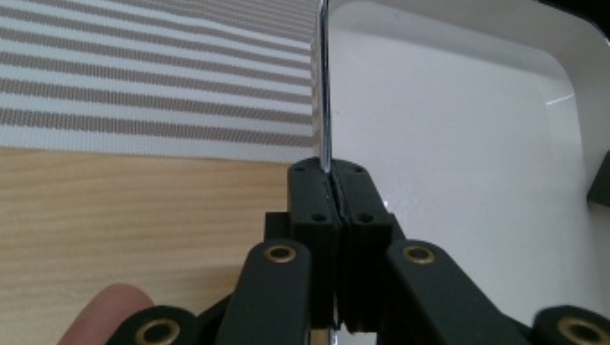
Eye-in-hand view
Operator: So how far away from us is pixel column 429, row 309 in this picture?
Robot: 5.7 cm.
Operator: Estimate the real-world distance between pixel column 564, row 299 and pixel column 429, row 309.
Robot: 11.9 cm.
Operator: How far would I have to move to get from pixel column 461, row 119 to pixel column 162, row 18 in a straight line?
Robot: 22.3 cm.
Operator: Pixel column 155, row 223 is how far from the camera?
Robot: 17.4 cm.
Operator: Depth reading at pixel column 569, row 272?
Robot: 15.1 cm.
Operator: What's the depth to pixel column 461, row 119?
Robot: 16.4 cm.
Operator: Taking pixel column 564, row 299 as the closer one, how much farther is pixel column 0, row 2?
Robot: 7.7 cm.
